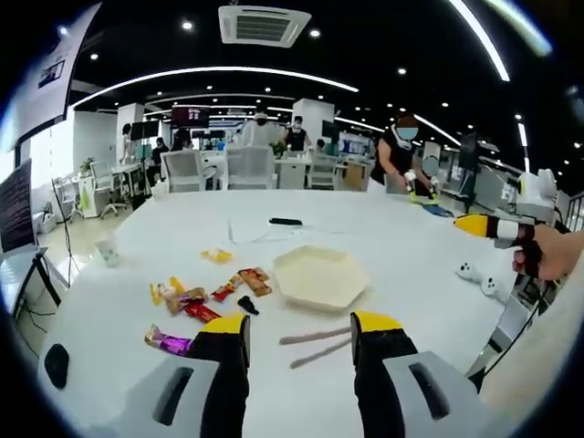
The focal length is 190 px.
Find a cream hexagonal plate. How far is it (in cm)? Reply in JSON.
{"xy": [317, 277], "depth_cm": 43.2}
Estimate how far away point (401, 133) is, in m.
1.371
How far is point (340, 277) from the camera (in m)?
0.437
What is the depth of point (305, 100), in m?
5.077
